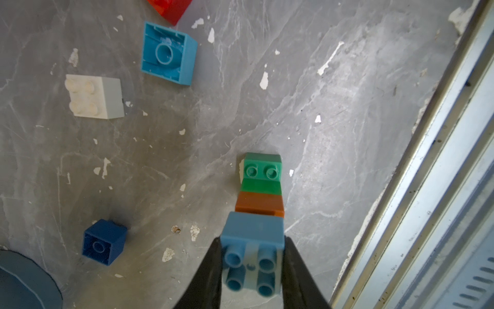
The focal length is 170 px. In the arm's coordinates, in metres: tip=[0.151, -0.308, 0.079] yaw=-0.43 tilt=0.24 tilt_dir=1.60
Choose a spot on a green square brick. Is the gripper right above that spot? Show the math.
Green square brick: pixel (261, 165)
Going straight down, the gripper lands at: (248, 247)
Offset right in the image ≈ 0.005 m
Offset up in the image ≈ 0.027 m
Image right, in the arm's axes = (cos(yaw), sin(yaw)) = (cos(-0.43), sin(-0.43)) = (0.909, -0.417)
Image up, in the arm's axes = (-sin(yaw), cos(yaw)) = (0.417, 0.909)
Move = offset right · image right + offset up · image up = 0.005 · (0.909, -0.417) + 0.027 · (0.417, 0.909) = (0.016, 0.022) m
Goal = tip + move = (0.151, -0.308) + (0.016, 0.022) = (0.167, -0.286) m
Distance to move = √(0.016² + 0.022²) = 0.027 m
Lined up (within 0.02 m)? 0.027 ≥ 0.02, so no
